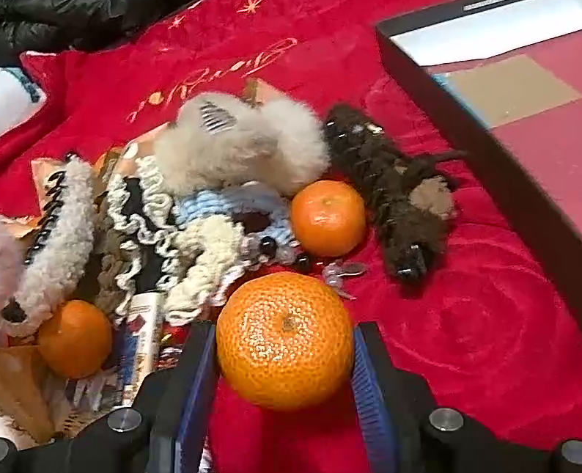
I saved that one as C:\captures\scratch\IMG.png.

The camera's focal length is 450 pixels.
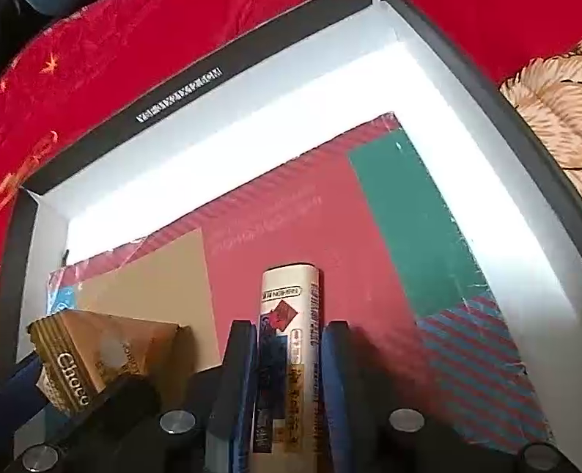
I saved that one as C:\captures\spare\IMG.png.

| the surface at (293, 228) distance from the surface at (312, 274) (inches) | 1.1 |
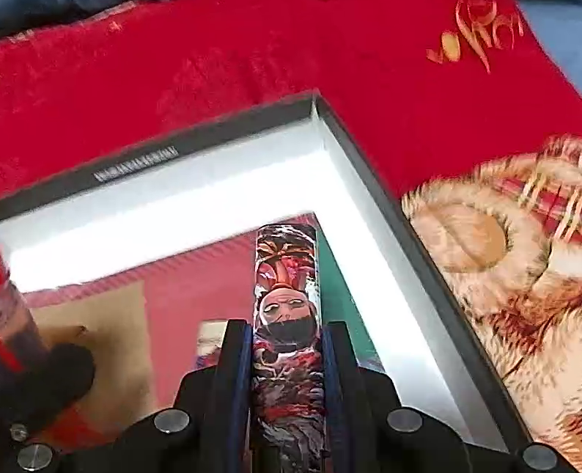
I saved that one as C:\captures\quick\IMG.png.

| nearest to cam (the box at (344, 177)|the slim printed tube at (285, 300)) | slim printed tube |
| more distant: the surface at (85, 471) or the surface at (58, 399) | surface at (58, 399) |
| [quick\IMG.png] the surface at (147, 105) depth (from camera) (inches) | 12.6 |
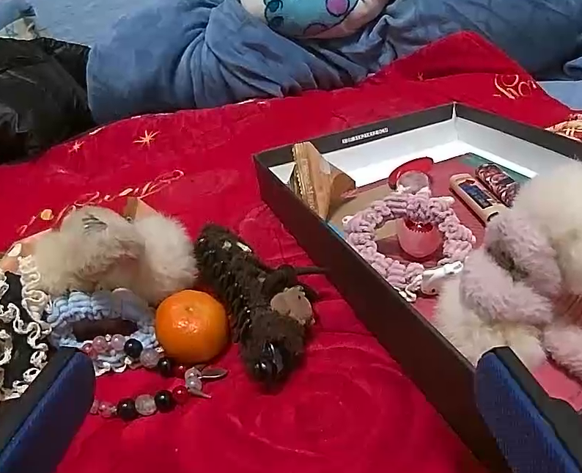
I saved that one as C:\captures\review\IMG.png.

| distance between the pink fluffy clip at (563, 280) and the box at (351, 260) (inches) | 3.9 |
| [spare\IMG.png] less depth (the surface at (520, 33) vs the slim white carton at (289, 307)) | slim white carton at (289, 307) |
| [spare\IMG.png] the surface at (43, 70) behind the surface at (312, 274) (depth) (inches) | 11.4 |
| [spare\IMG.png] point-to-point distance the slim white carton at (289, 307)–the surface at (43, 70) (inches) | 18.1 |
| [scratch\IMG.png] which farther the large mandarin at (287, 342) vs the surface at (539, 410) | surface at (539, 410) |
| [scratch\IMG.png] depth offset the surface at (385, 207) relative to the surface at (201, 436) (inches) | 4.3 |
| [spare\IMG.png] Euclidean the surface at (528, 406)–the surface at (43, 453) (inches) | 4.4 |
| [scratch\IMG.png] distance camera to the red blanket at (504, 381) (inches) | 5.6 |
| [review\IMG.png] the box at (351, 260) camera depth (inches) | 8.4 |
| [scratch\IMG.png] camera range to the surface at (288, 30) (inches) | 18.6 |
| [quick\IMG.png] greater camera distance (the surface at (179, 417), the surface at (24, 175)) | surface at (24, 175) |
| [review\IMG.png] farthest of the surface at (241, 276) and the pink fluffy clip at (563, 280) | surface at (241, 276) |
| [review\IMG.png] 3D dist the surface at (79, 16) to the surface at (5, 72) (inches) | 20.9 |
